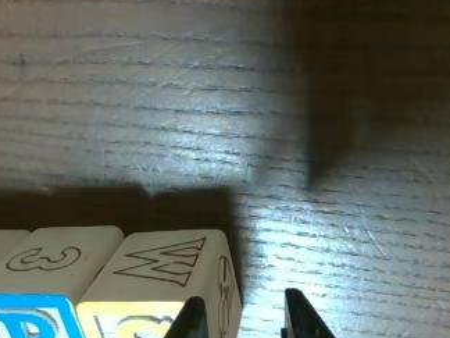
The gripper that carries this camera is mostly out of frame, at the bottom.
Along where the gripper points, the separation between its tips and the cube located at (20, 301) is 1.1cm.
